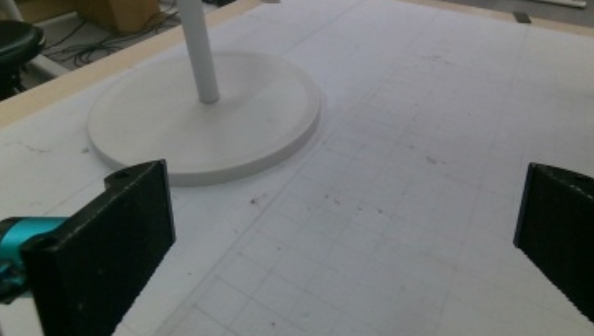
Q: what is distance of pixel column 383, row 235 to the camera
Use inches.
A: 9 in
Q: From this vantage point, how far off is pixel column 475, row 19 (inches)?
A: 21 in
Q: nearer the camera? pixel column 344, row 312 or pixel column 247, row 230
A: pixel column 344, row 312
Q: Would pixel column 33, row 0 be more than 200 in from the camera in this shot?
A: no
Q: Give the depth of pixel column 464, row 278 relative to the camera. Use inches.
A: 8 in
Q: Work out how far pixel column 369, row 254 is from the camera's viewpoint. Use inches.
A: 9 in
